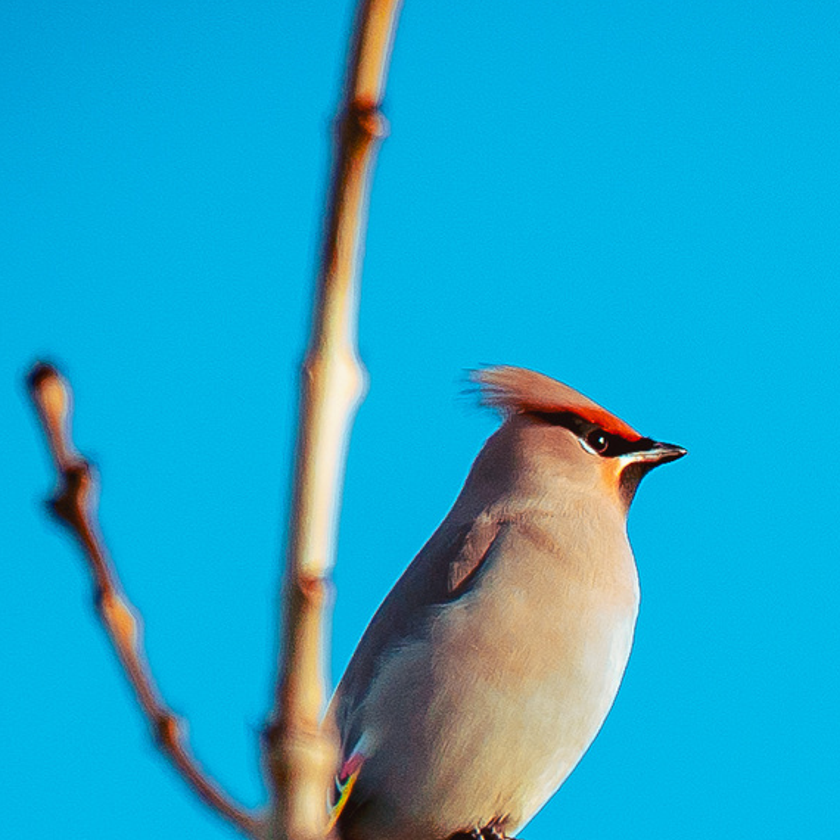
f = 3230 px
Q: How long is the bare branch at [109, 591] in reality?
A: That's around 133 mm.
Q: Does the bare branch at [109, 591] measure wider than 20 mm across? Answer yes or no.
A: no
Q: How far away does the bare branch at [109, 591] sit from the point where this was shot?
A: Roughly 845 mm.
